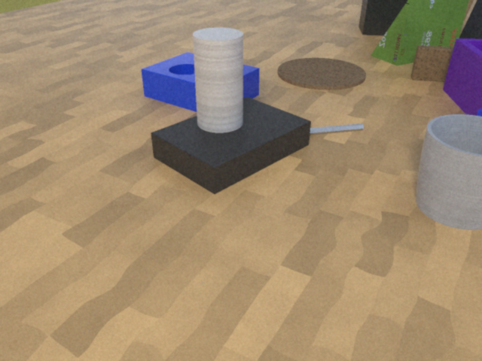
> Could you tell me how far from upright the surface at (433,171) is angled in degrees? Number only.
4
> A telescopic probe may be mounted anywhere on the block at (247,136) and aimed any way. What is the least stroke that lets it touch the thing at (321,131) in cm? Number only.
0.9
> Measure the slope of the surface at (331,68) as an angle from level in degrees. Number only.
0
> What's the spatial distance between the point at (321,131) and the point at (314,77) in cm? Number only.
13.7
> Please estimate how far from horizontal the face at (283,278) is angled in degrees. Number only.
0
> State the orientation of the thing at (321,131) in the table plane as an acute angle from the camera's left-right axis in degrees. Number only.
11
